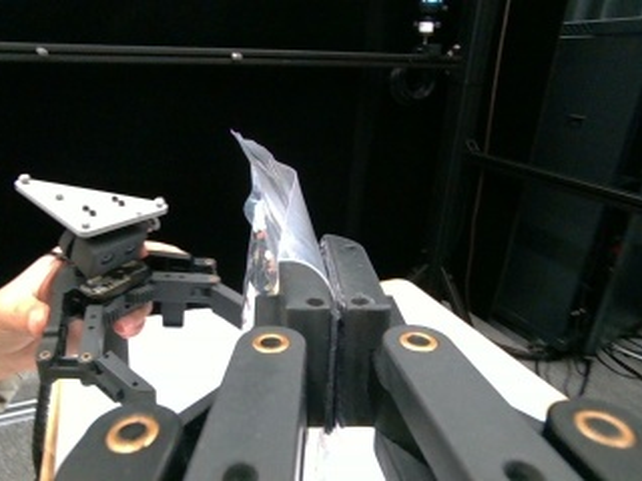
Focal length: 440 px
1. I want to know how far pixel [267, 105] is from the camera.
1.29 meters
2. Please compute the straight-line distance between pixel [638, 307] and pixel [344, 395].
2.10 meters
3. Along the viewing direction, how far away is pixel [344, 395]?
0.08 meters
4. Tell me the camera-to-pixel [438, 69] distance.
1.45 meters
